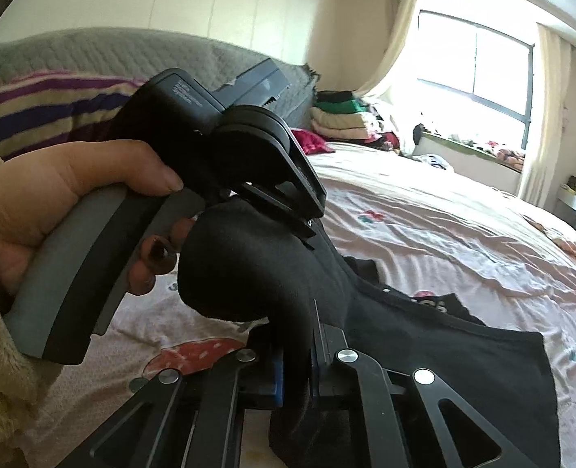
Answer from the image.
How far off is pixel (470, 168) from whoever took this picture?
about 210.1 cm

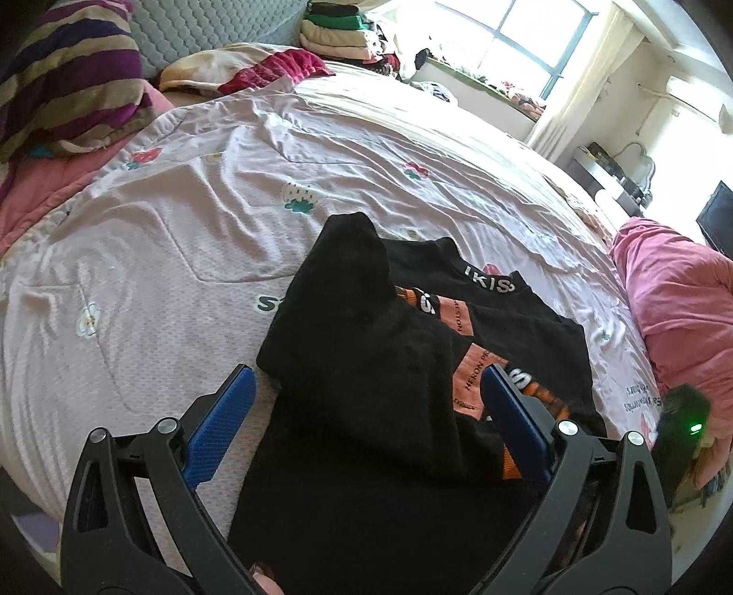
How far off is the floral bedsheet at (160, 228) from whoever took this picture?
about 23.6 cm

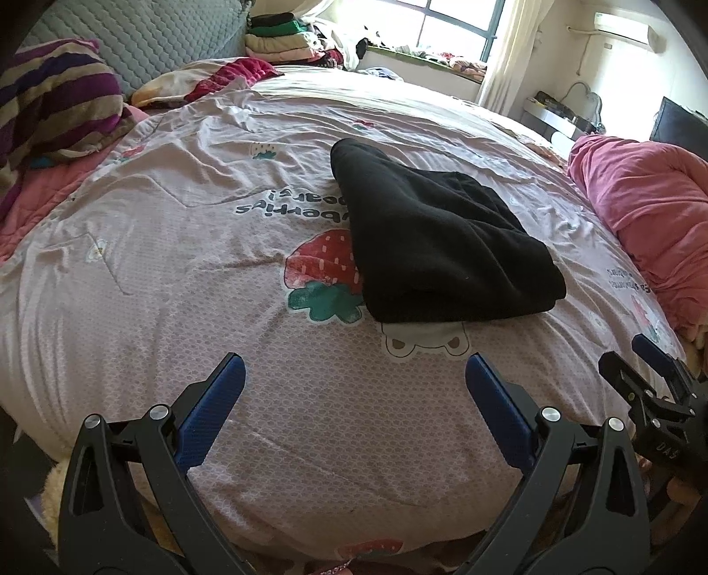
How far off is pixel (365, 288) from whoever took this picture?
about 17.8 cm

